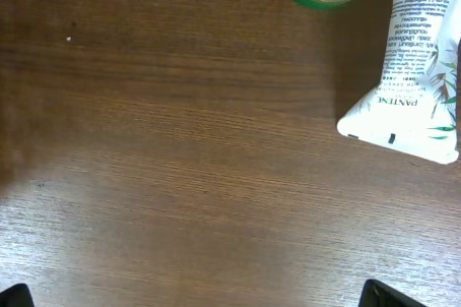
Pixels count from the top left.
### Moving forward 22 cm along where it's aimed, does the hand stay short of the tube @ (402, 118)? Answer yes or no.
No.

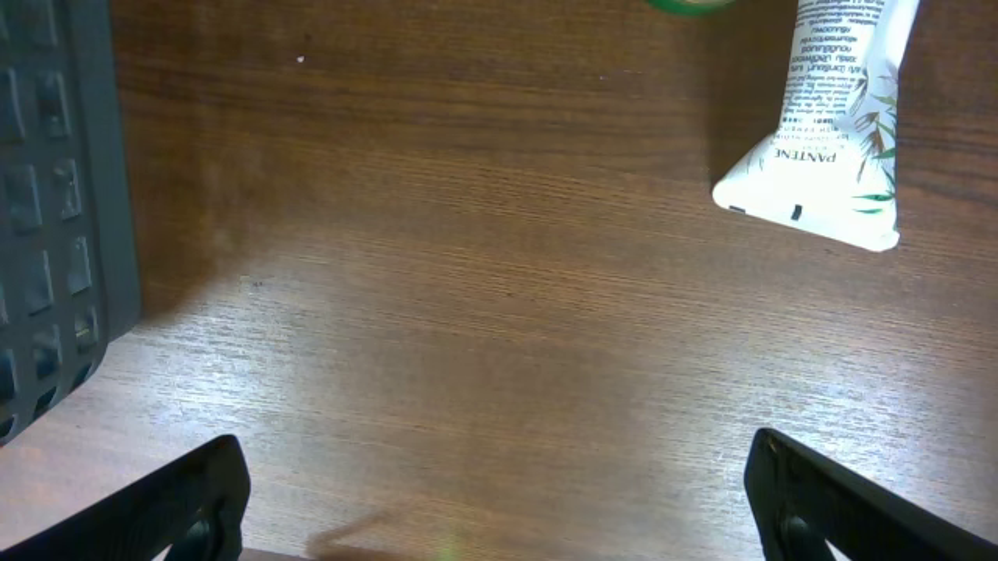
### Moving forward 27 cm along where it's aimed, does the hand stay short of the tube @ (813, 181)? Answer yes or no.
No.

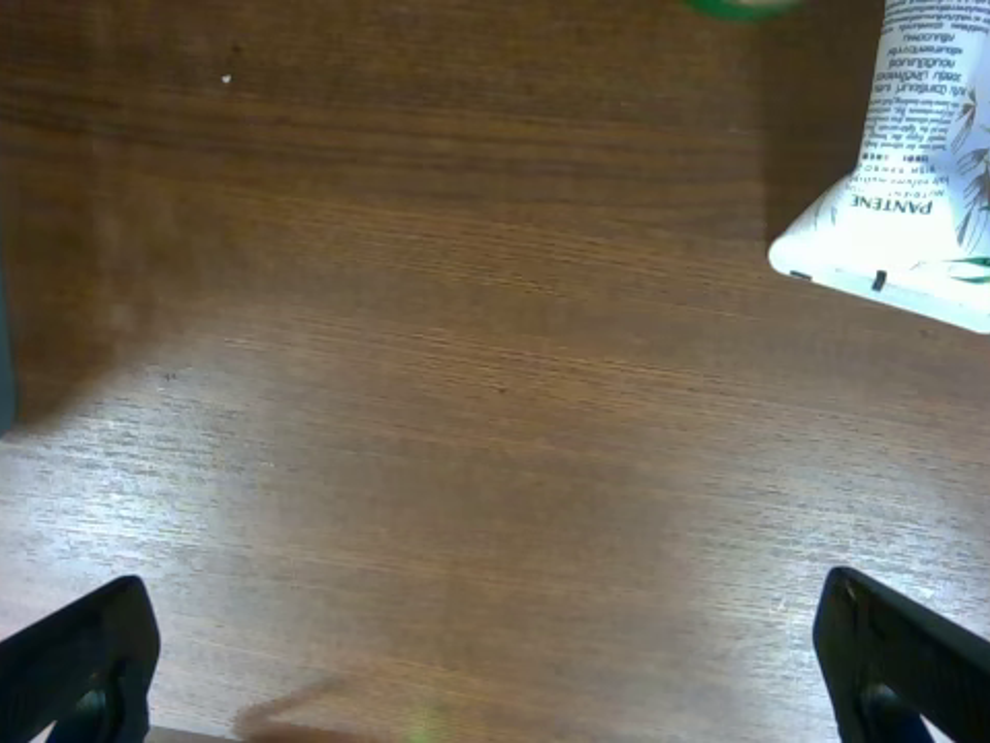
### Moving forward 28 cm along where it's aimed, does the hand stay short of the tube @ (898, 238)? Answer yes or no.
No.

